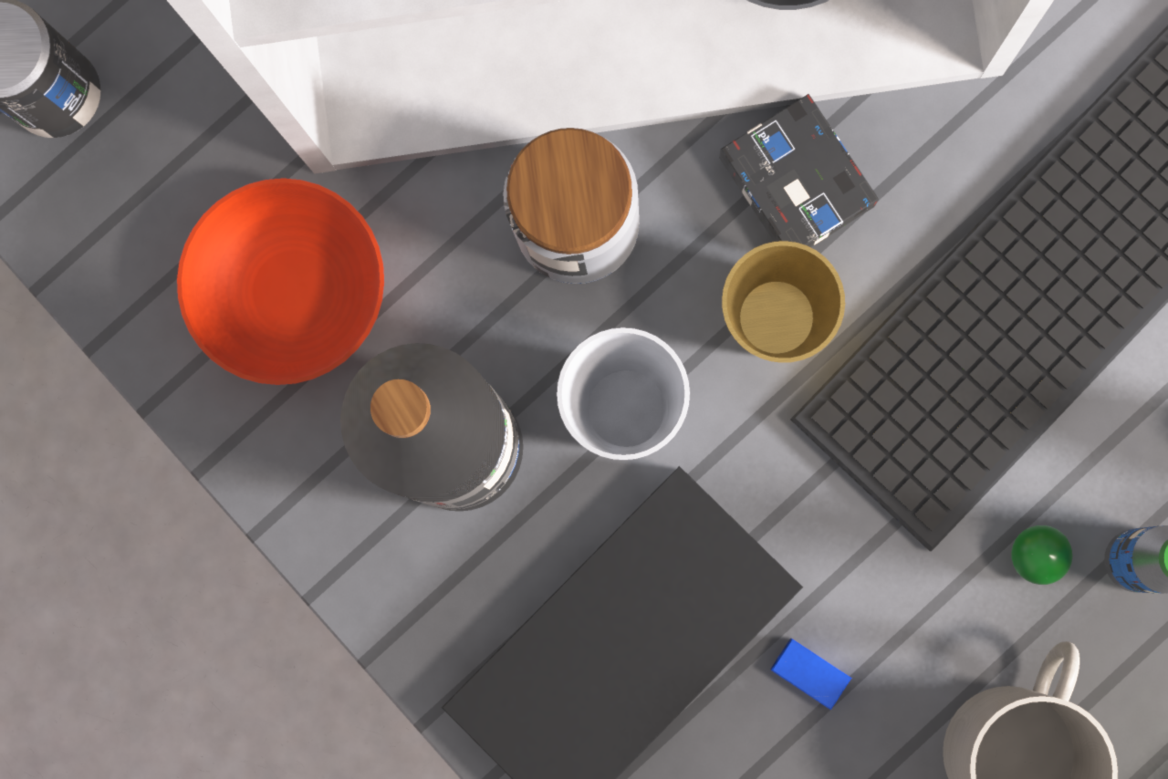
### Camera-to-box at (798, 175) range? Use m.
1.30

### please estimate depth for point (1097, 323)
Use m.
1.29

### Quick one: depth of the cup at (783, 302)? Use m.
1.31

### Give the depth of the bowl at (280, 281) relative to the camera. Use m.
1.33

